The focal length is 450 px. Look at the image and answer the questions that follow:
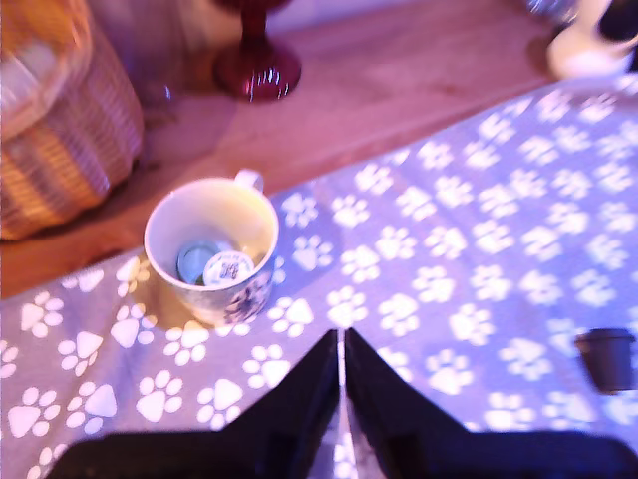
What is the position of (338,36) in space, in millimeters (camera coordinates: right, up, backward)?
(21, 262, -572)

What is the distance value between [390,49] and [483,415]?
1.440 ft

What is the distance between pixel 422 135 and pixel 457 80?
110 millimetres

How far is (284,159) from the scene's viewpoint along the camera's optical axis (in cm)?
45.7

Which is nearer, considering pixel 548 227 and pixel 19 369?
pixel 19 369

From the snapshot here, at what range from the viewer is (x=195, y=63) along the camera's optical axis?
51.7cm

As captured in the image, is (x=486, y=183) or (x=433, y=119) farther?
(x=433, y=119)

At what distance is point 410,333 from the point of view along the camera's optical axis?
36.5 cm

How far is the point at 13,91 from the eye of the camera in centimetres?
33.4

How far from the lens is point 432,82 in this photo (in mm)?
539

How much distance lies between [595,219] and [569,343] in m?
0.14

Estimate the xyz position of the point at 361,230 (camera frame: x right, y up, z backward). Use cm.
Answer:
(3.6, 1.2, -41.5)

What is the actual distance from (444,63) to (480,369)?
384mm

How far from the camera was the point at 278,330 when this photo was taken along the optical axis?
357 millimetres

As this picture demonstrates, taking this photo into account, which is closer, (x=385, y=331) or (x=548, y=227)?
(x=385, y=331)

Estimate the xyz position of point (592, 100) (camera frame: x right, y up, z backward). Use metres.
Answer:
(0.304, 0.161, -0.508)

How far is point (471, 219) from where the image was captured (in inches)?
16.96

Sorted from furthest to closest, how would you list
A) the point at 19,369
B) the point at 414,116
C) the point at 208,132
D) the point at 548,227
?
the point at 414,116
the point at 208,132
the point at 548,227
the point at 19,369

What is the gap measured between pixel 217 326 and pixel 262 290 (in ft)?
0.19

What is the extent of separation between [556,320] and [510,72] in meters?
0.33

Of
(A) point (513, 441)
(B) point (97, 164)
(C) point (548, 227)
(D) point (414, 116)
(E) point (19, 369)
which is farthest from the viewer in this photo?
(D) point (414, 116)

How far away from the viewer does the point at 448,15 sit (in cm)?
61.6

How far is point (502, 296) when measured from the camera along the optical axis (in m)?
0.39
